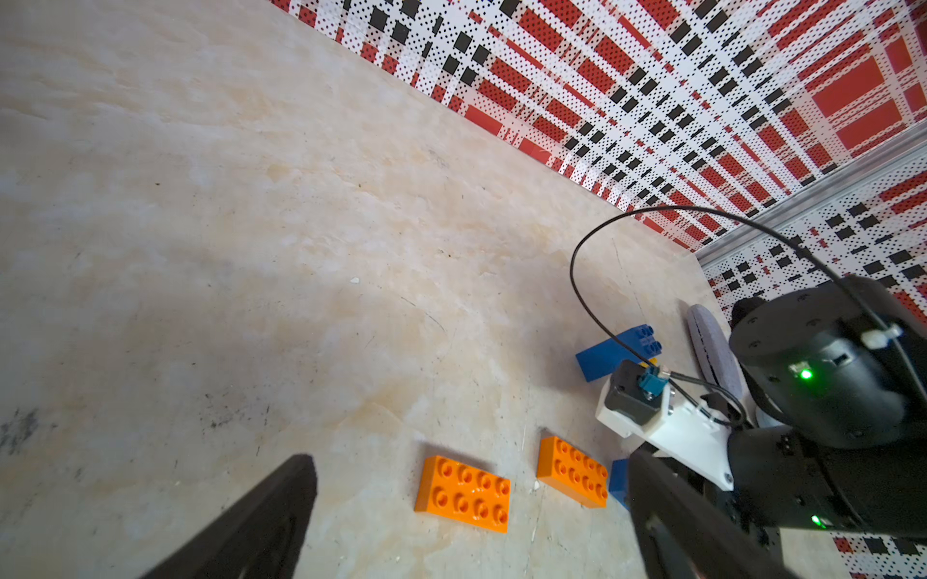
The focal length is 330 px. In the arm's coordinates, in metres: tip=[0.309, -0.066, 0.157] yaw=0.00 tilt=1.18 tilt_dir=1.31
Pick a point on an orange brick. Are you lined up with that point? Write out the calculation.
Orange brick: pixel (461, 493)
Where the gripper would land if lowered vertically: (340, 507)
Offset right in the image ≈ 0.073 m
Offset up in the image ≈ 0.009 m
Image right, in the arm's axes = (cos(yaw), sin(yaw)) = (cos(0.00), sin(0.00)) = (1.000, 0.000)
Image up, in the arm's axes = (-sin(yaw), cos(yaw)) = (0.000, 1.000)
Move = offset right × image right + offset up × image up = 0.073 × (1.000, 0.000) + 0.009 × (0.000, 1.000) = (0.073, 0.009) m
Target = tip + move = (0.309, -0.066) + (0.073, 0.009) = (0.382, -0.057) m
Length of the move = √(0.073² + 0.009²) = 0.074 m
Lined up (within 0.02 m)? 0.074 ≥ 0.02, so no
